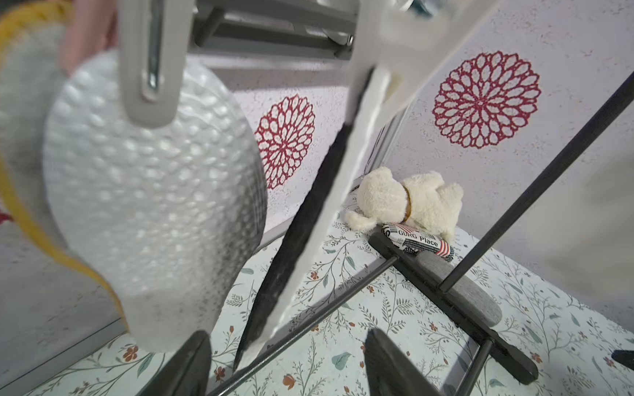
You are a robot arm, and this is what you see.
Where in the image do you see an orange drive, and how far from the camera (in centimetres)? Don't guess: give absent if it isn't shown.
absent

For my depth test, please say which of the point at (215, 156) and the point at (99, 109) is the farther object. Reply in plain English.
Depth comparison of the point at (215, 156) and the point at (99, 109): the farther is the point at (215, 156).

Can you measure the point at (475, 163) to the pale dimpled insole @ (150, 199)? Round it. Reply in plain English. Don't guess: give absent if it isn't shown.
The point at (475, 163) and the pale dimpled insole @ (150, 199) sit about 81 cm from each other.

